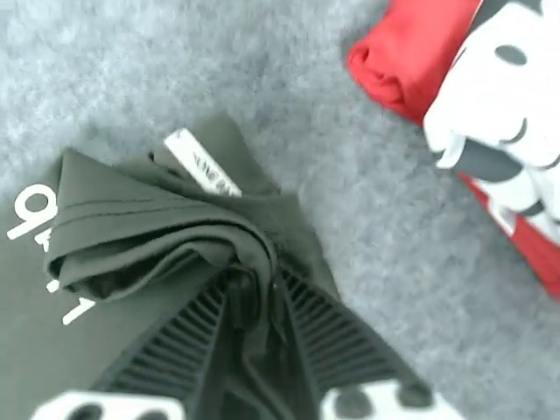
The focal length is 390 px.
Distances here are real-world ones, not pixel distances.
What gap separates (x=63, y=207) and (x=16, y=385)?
7.2 centimetres

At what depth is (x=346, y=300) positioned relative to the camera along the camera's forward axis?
0.177 m

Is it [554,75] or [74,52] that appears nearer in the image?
[554,75]

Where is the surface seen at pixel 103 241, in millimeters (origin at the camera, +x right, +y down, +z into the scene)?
(-53, 9, 119)

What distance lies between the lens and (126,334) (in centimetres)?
14.2

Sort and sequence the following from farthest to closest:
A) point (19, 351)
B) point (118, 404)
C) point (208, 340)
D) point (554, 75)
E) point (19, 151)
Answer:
1. point (19, 151)
2. point (19, 351)
3. point (554, 75)
4. point (208, 340)
5. point (118, 404)

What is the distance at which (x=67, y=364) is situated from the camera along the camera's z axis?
0.468 ft

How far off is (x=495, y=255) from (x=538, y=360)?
0.173ft

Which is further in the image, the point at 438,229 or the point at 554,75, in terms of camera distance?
the point at 438,229

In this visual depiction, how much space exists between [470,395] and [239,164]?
146 millimetres

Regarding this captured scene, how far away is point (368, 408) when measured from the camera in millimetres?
72

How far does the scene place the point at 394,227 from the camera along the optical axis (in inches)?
7.06

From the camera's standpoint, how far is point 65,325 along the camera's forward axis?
0.144m

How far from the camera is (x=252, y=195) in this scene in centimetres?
14.8

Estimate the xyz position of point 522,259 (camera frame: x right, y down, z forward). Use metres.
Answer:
(0.113, 0.022, 0.183)

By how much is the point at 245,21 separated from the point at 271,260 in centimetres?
11.2

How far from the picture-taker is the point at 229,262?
0.422ft
